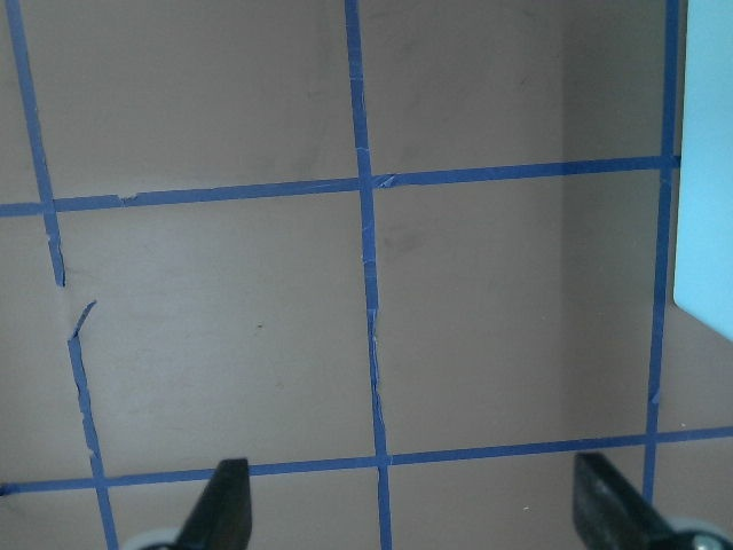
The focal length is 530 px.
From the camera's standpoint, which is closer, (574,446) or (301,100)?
(301,100)

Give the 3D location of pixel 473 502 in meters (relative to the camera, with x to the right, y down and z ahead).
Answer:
(0.091, 0.209, 0.479)

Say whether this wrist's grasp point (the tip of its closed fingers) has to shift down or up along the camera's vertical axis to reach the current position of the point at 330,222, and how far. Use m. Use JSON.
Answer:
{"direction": "up", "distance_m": 0.098}

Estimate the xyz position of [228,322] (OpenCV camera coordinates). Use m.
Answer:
(-0.119, 0.042, 0.435)

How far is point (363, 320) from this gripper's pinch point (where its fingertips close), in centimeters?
28.0

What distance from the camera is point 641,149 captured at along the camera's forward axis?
16.28 inches

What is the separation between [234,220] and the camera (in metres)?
0.416

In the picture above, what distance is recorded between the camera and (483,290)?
0.435 metres

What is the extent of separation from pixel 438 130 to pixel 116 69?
0.797 feet

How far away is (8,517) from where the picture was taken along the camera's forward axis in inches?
18.42

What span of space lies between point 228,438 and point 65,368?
0.479ft

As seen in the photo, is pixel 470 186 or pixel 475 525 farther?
pixel 475 525

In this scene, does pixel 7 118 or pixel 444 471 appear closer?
pixel 7 118

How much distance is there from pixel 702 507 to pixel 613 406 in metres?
0.142

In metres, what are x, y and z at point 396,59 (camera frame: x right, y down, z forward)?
(0.017, -0.158, 0.393)

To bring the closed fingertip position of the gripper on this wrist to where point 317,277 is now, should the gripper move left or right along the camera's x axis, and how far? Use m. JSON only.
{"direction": "left", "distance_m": 0.056}

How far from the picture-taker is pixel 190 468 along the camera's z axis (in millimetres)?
463

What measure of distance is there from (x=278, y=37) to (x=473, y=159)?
171mm

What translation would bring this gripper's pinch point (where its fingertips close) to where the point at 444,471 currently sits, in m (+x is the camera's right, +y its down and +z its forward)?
(0.053, 0.118, 0.312)

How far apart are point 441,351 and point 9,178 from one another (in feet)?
1.200

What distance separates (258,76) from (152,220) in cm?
13.8

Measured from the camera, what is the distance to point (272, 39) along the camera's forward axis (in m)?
0.388

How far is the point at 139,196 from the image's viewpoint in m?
0.410

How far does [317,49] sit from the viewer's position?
0.390 m

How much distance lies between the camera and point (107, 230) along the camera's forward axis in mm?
414
